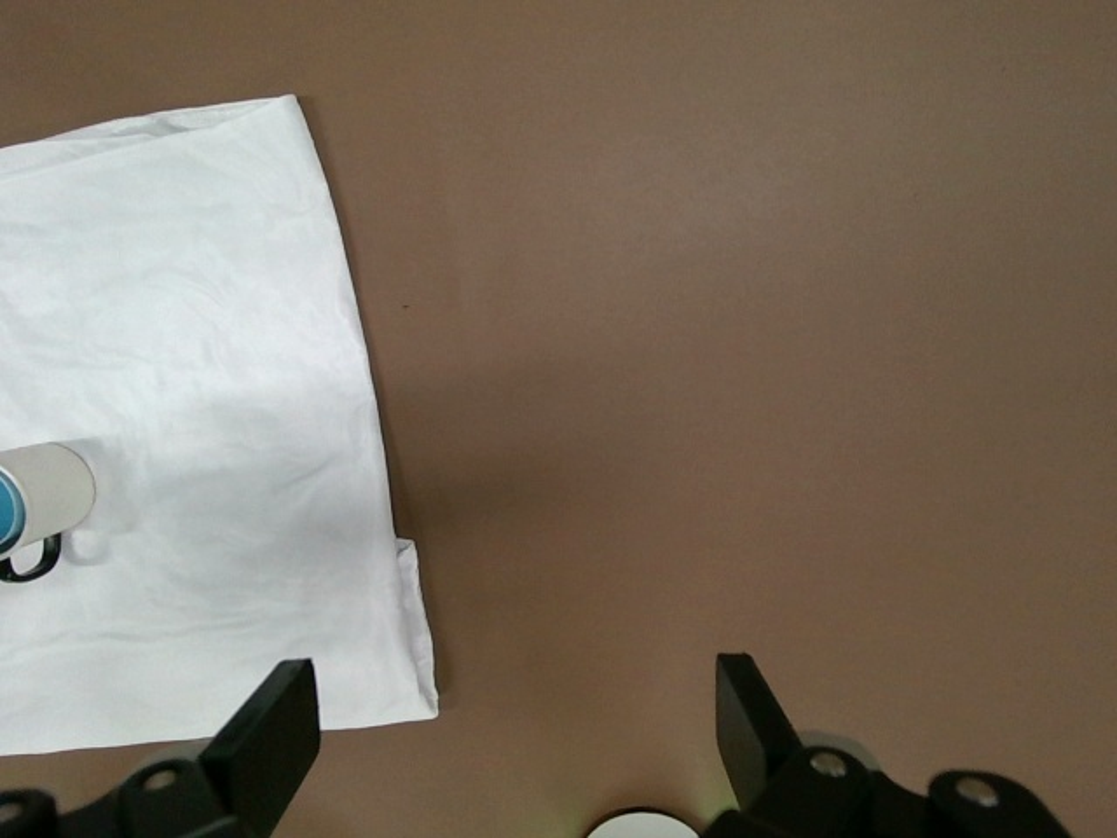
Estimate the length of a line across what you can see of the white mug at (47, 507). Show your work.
Physical size ≈ 12.6 cm
Opposite edges: (47, 444), (47, 571)
Size in pixels = 571 - 444 = 127 px
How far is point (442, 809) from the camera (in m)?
0.727
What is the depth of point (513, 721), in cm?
69.9
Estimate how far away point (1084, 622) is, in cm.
64.1
